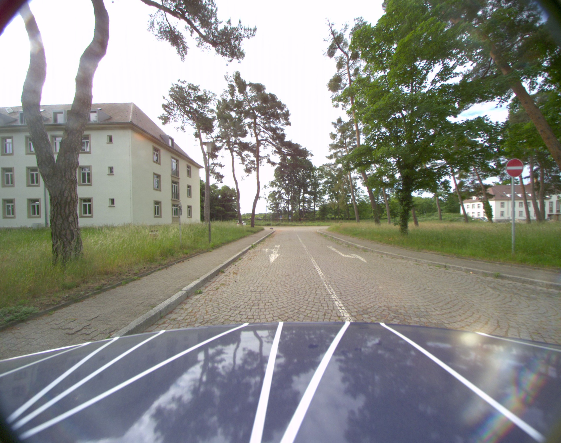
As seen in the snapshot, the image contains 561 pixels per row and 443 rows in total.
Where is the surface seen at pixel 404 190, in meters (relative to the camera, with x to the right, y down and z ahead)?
(7.20, -1.97, 11.55)

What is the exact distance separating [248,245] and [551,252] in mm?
11887

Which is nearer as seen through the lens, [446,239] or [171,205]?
[446,239]

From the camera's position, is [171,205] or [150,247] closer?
[150,247]

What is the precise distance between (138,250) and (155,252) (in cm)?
51

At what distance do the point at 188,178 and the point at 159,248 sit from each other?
97.8 ft

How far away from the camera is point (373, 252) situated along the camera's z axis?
9687 millimetres

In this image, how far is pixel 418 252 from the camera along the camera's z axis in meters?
8.78

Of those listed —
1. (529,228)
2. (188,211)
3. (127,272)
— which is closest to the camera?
(127,272)

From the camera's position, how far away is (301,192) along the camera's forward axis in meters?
78.9

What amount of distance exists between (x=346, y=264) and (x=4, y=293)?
8.26 metres

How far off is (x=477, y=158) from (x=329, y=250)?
7.99 metres

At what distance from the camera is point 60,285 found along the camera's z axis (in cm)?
411

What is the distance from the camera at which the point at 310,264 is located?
23.5 feet

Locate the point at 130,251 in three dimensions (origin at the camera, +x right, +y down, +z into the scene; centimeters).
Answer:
(-440, 82, 575)

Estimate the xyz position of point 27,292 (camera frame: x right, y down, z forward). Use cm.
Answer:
(-457, 123, 354)

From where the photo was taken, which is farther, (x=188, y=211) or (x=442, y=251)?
(x=188, y=211)

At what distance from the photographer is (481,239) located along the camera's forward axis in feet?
24.5

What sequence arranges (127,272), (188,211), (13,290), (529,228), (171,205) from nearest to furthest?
(13,290)
(127,272)
(529,228)
(171,205)
(188,211)

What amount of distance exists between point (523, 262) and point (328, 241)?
33.2ft

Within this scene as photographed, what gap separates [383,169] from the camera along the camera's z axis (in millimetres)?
13940

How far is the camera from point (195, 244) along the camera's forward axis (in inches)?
385

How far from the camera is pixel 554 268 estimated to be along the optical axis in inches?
211
